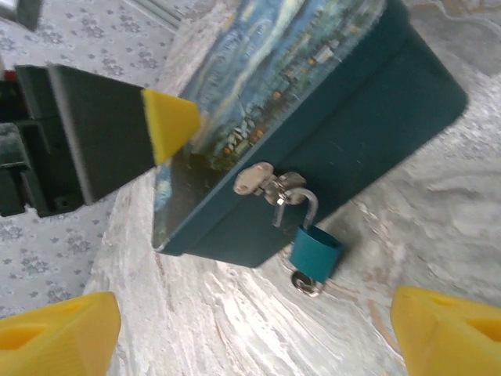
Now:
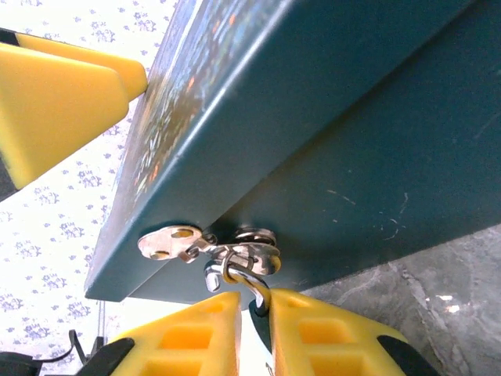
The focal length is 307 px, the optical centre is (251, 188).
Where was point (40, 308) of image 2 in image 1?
out of view
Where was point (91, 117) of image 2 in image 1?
[185, 124]
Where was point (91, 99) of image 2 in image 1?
[185, 115]
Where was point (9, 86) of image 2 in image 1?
[161, 105]
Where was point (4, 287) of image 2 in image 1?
out of view
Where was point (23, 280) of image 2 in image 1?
out of view
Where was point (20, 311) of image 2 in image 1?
out of view
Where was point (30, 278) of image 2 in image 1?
out of view
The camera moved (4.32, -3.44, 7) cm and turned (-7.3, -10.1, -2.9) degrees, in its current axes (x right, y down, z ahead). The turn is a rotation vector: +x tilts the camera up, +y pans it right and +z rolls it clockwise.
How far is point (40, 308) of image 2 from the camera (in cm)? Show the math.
Match in image 1: out of view, so can't triangulate
Depth by eye ≈ 64.4 cm
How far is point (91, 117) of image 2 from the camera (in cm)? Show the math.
Match in image 1: (185, 124)
Lens distortion: small
Corrected for the turn = (185, 124) rotated by (7.3, 10.1, 2.9) degrees = (243, 82)
Shift in x = 243 − 91 = 152 px
Pixels from centre = 243 − 251 = -8 px
Depth = (focal length × move right − pixels from centre × move ahead) ÷ shift = (307 × 4.32 − (-8) × 7) ÷ 152 = (1326.24 − (-56)) ÷ 152 = 1382.24 ÷ 152 = 9.1 cm
